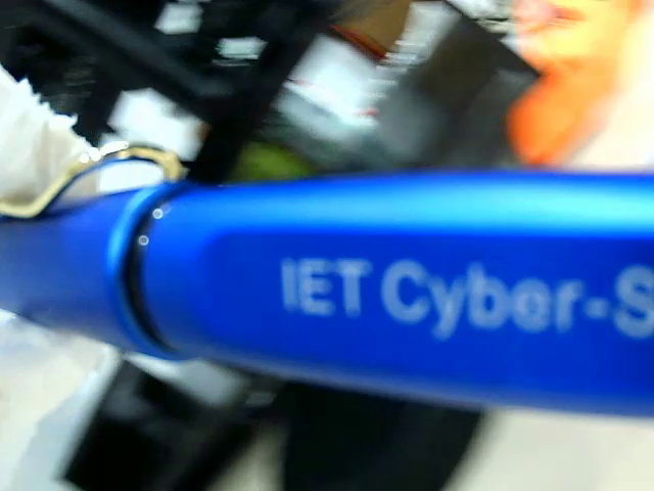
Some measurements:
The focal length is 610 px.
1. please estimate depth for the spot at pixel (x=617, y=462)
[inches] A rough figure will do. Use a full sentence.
The camera sees the spot at pixel (x=617, y=462) at a depth of 5 inches.
